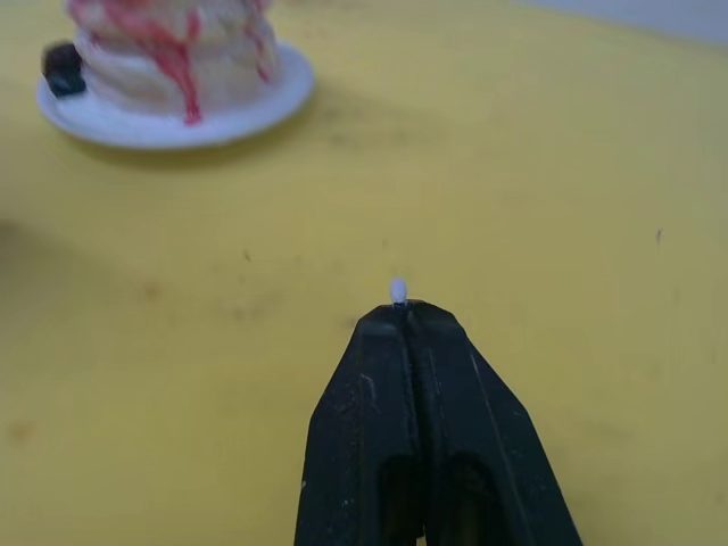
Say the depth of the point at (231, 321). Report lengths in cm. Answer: 13.3 centimetres
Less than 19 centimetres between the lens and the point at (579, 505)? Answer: Yes
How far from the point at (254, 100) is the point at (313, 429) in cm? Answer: 16.4 centimetres
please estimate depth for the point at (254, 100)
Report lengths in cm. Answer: 19.2 centimetres
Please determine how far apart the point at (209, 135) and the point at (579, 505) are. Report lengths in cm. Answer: 17.5 centimetres
